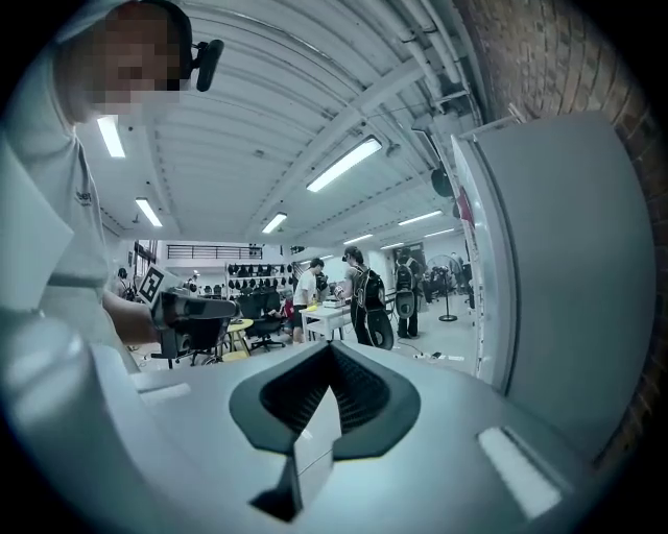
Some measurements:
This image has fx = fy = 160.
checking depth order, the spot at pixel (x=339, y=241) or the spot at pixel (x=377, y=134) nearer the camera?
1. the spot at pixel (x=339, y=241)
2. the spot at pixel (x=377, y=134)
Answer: 2
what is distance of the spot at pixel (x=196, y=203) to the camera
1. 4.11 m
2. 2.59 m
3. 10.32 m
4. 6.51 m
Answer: 2
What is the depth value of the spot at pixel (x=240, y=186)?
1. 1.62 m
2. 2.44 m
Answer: 2
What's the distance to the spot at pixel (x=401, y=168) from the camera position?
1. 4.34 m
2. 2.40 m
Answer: 2
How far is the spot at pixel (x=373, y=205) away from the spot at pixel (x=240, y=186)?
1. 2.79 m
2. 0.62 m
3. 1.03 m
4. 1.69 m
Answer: 1
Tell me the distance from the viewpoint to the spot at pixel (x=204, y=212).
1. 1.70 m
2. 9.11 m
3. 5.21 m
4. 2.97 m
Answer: 4
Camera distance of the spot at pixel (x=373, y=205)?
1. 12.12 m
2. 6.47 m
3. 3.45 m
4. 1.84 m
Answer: 3
